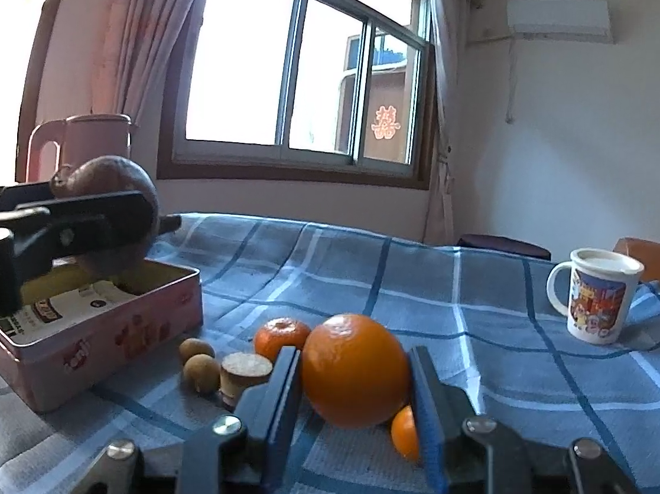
Operator: Suppose the printed mug gets nudged to the left in the picture; would it end up more centred?
Options: yes | no
Robot: yes
Operator: A person stands in front of the camera, facing it. Which of their hands, left or right, is nearer to the pink jug?
Options: right | left
Robot: right
Operator: Seen from the camera, does reaching the orange seen at (354,365) from its left put the hand between the pink jug and the orange seen at (354,365)?
Options: yes | no
Robot: yes
Operator: Sweeping sideways from the photo's centre, which direction gets you to the edge without ever passing the printed mug, left or right?
Options: left | right
Robot: left
Operator: Is the sign of range_to(the printed mug) minus range_to(the orange seen at (354,365)) positive or negative?
Options: negative | positive
Robot: positive
Operator: Starting a slow downward pan at the top of the picture, which would a viewer see before the other: the printed mug or the orange seen at (354,365)?
Options: the printed mug | the orange
Robot: the printed mug
